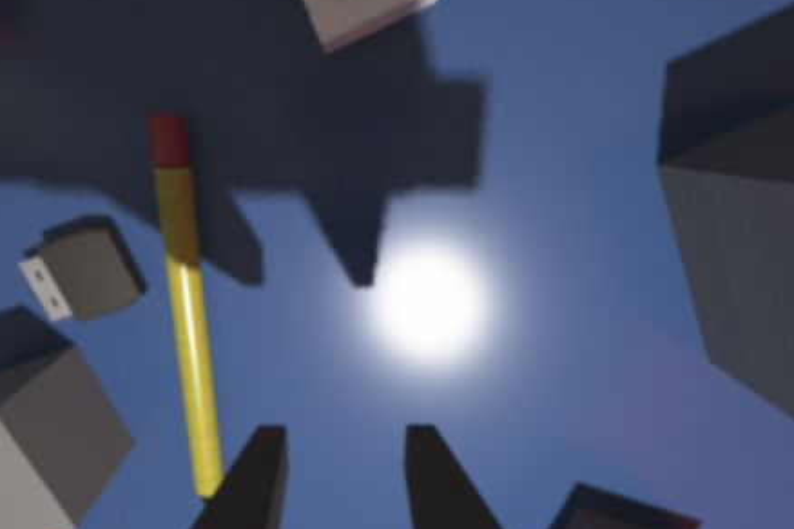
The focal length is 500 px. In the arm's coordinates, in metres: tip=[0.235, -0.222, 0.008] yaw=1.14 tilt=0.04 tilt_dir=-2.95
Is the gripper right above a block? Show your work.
Block: at (6, 459)
Where the gripper would land: (350, 333)
Gap right in the image ≈ -0.090 m
Gap up in the image ≈ -0.019 m
Image right, in the arm's axes = (cos(yaw), sin(yaw)) = (cos(1.14), sin(1.14)) = (0.418, 0.909)
Image up, in the arm's axes = (-sin(yaw), cos(yaw)) = (-0.909, 0.418)
Move = gap right × image right + gap up × image up = -0.090 × (0.418, 0.909) + (-0.019) × (-0.909, 0.418) = (-0.020, -0.090) m
Target = tip + move = (0.235, -0.222) + (-0.020, -0.090) = (0.215, -0.312) m
Length of the move = √((-0.020)² + (-0.090)²) = 0.092 m
Lined up (within 0.02 m)? 0.092 ≥ 0.02, so no
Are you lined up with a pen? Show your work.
Pen: at (187, 294)
Where the gripper would land: (350, 333)
Gap right in the image ≈ -0.048 m
Gap up in the image ≈ 0.016 m
Image right, in the arm's axes = (cos(yaw), sin(yaw)) = (cos(1.14), sin(1.14)) = (0.418, 0.909)
Image up, in the arm's axes = (-sin(yaw), cos(yaw)) = (-0.909, 0.418)
Move = gap right × image right + gap up × image up = -0.048 × (0.418, 0.909) + 0.016 × (-0.909, 0.418) = (-0.035, -0.037) m
Target = tip + move = (0.235, -0.222) + (-0.035, -0.037) = (0.200, -0.259) m
Length of the move = √((-0.035)² + (-0.037)²) = 0.051 m
Lined up (within 0.02 m)? 0.051 ≥ 0.02, so no
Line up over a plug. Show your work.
Plug: at (84, 274)
Where the gripper would land: (350, 333)
Gap right in the image ≈ -0.079 m
Gap up in the image ≈ 0.022 m
Image right, in the arm's axes = (cos(yaw), sin(yaw)) = (cos(1.14), sin(1.14)) = (0.418, 0.909)
Image up, in the arm's axes = (-sin(yaw), cos(yaw)) = (-0.909, 0.418)
Move = gap right × image right + gap up × image up = -0.079 × (0.418, 0.909) + 0.022 × (-0.909, 0.418) = (-0.053, -0.063) m
Target = tip + move = (0.235, -0.222) + (-0.053, -0.063) = (0.182, -0.285) m
Length of the move = √((-0.053)² + (-0.063)²) = 0.082 m
Lined up already (within 0.02 m)? 0.082 ≥ 0.02, so no
